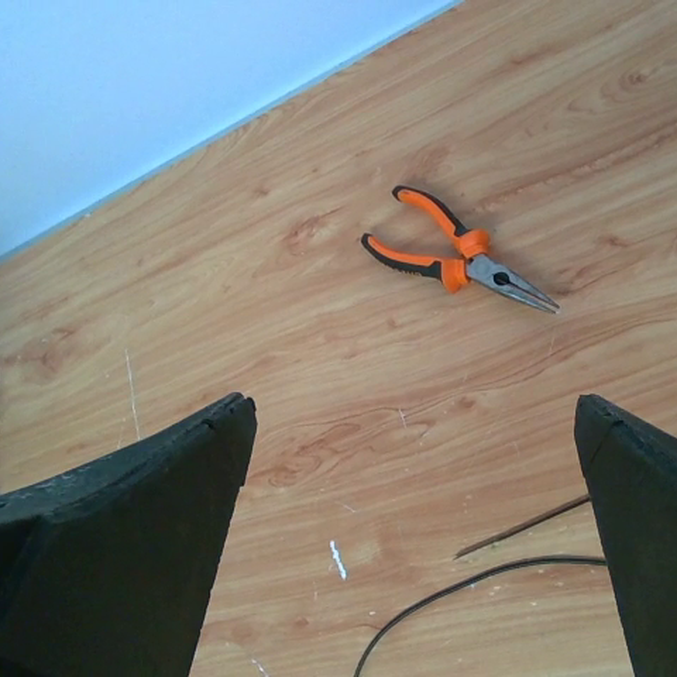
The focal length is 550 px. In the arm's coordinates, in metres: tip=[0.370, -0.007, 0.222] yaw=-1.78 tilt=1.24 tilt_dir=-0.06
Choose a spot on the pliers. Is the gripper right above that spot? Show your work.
Pliers: pixel (456, 263)
Going straight down, the gripper lands at: (544, 474)
Error right in the image ≈ -0.044 m
Error up in the image ≈ 0.139 m
Image right, in the arm's axes = (cos(yaw), sin(yaw)) = (cos(-1.78), sin(-1.78)) = (-0.208, -0.978)
Image up, in the arm's axes = (-sin(yaw), cos(yaw)) = (0.978, -0.208)
Move = error right × image right + error up × image up = -0.044 × (-0.208, -0.978) + 0.139 × (0.978, -0.208) = (0.145, 0.014) m
Goal = tip + move = (0.370, -0.007) + (0.145, 0.014) = (0.515, 0.007) m
Distance to move = √(0.145² + 0.014²) = 0.146 m
Lined up (within 0.02 m)? 0.146 ≥ 0.02, so no
